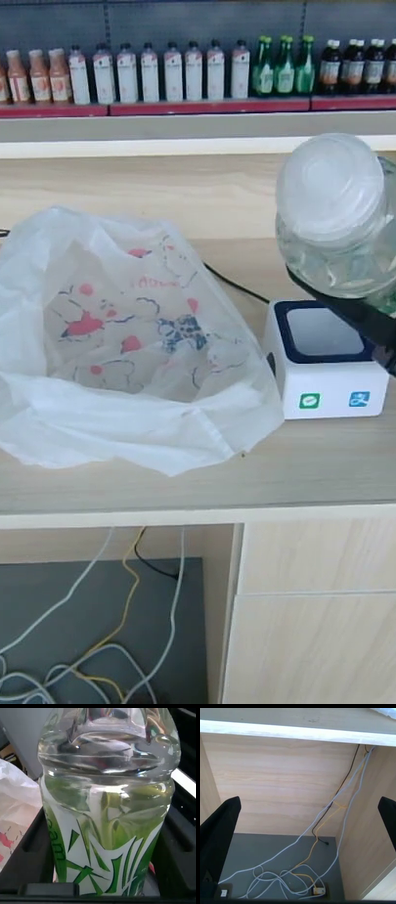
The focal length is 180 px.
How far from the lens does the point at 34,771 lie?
0.647m

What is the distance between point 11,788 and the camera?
33.4 cm

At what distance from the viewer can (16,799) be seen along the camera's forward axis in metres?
0.360

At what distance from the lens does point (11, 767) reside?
0.328 metres
